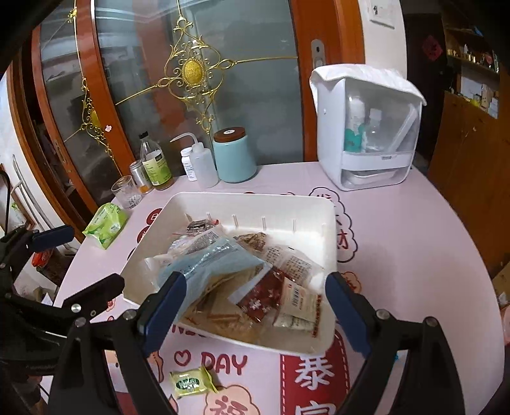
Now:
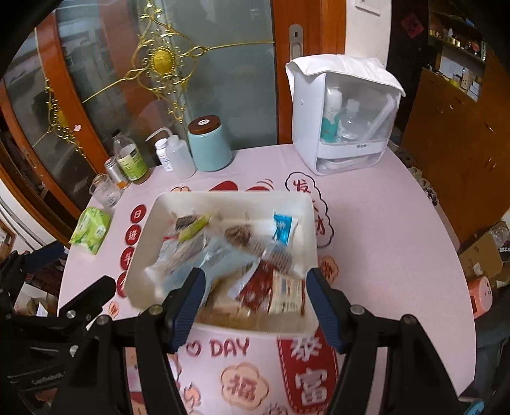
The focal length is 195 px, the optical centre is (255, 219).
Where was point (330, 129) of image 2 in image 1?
[354, 140]
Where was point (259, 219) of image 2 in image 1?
[277, 229]
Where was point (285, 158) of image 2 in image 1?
[309, 173]
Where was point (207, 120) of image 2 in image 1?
[232, 130]
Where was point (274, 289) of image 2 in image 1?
[284, 299]
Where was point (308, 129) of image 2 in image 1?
[331, 139]
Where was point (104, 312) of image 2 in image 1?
hidden
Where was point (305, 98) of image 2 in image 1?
[327, 107]
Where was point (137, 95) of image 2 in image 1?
[168, 105]
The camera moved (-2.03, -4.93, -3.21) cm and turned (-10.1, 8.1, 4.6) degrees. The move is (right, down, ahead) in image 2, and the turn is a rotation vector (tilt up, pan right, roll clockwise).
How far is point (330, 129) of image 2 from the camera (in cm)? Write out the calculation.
Match in image 1: (354, 140)
Lens distortion: too large to triangulate
Depth ~ 37.6 cm
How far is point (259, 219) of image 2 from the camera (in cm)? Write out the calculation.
Match in image 1: (277, 229)
Lens distortion: small
With the camera's turn undone = (277, 229) rotated by (10.1, -8.1, -4.6) degrees = (249, 194)
Parallax in y = 194 - 219 = -25 px
Pixels from centre = 194 - 219 = -25 px
Depth = (focal length * move down - pixels from centre * move ahead) / parallax = (195 * (-4.93) - (-25) * (-3.21)) / (-25) = (-961.35 - 80.25) / (-25) = -1041.6 / (-25) = 41.7 cm
